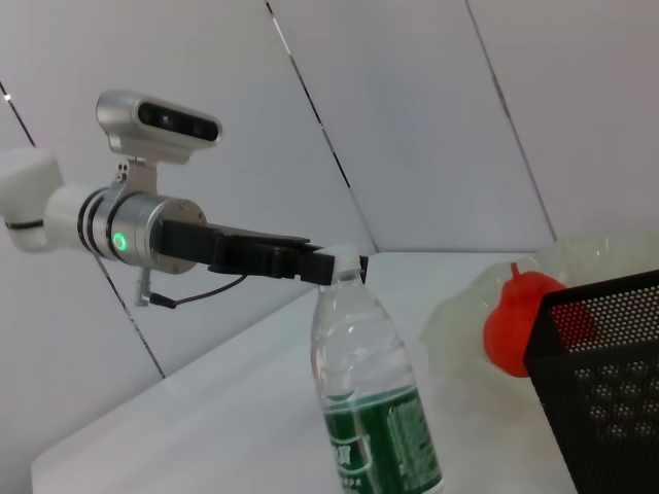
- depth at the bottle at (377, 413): 14.0in
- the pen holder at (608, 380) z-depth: 11.2in
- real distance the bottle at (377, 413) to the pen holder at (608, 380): 5.0in
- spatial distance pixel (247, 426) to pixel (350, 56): 20.3in
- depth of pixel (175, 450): 25.8in
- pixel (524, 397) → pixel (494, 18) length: 15.0in
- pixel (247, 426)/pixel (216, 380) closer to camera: pixel (247, 426)
